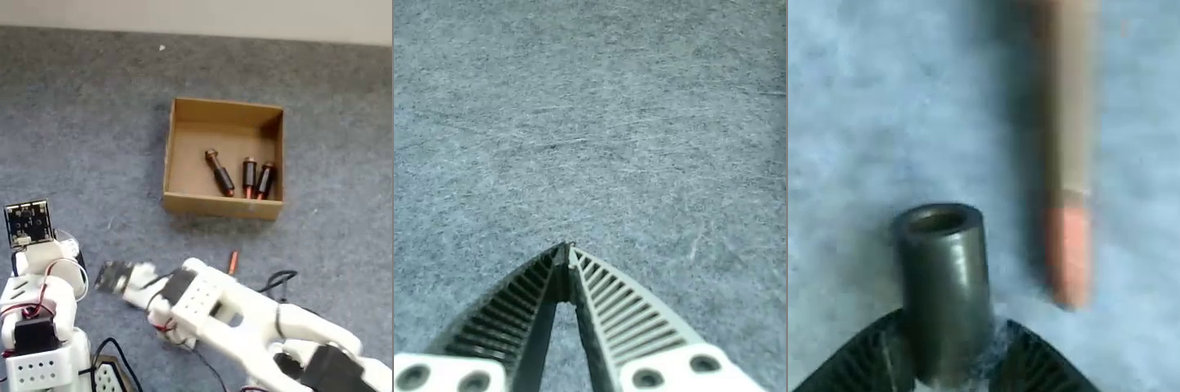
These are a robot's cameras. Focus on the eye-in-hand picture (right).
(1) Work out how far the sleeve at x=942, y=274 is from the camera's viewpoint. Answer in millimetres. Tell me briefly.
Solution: From the lens, the sleeve at x=942, y=274 is about 99 mm away.
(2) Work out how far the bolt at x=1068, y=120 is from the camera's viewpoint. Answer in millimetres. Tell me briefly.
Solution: From the lens, the bolt at x=1068, y=120 is about 93 mm away.
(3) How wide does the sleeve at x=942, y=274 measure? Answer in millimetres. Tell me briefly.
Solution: Edge to edge, the sleeve at x=942, y=274 spans 17 mm.
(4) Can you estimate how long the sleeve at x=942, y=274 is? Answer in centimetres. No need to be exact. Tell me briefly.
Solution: The estimate for the length of the sleeve at x=942, y=274 is 4 cm.
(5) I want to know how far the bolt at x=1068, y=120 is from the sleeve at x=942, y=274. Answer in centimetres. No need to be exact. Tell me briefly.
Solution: distance from the bolt at x=1068, y=120 to the sleeve at x=942, y=274 is roughly 4 cm
